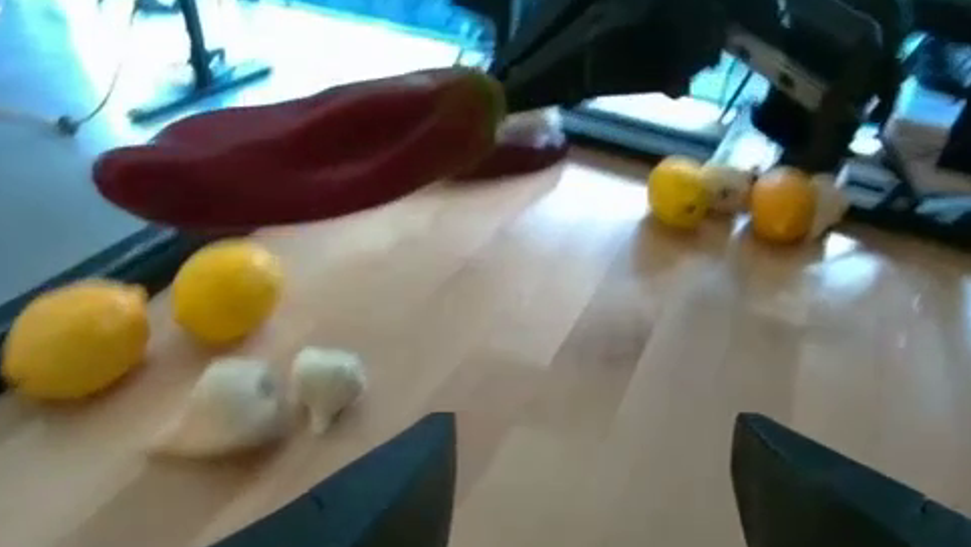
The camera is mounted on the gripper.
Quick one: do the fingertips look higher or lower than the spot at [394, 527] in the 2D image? higher
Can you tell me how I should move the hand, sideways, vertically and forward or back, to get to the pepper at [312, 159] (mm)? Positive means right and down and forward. [-77, -37, 99]
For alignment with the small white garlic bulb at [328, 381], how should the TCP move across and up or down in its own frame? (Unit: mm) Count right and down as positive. [-116, 80]
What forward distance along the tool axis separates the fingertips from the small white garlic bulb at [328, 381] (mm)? 202
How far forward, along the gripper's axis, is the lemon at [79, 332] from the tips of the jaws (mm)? 198
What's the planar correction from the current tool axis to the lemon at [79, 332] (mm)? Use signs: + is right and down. [-234, 53]
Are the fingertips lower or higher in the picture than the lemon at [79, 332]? lower
